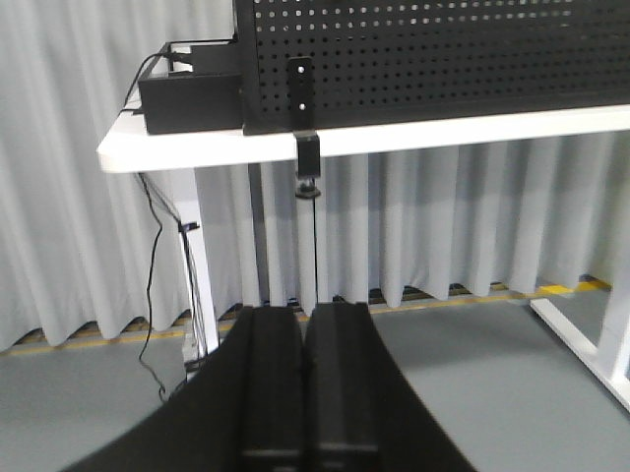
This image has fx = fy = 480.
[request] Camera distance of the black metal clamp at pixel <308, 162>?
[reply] Approx. 0.63 meters.
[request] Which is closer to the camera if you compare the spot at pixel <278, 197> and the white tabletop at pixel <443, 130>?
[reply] The white tabletop at pixel <443, 130>.
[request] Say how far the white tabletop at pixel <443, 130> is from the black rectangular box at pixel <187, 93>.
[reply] Approx. 0.34 meters.
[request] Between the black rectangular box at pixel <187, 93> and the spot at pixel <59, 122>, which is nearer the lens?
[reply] The black rectangular box at pixel <187, 93>.
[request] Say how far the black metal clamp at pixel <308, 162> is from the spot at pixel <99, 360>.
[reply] Approx. 1.18 meters.
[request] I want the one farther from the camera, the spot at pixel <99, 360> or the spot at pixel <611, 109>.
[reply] The spot at pixel <99, 360>.
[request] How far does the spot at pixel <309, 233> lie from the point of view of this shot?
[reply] Approx. 1.47 meters.
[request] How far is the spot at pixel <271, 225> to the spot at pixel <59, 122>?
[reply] Approx. 0.63 meters.
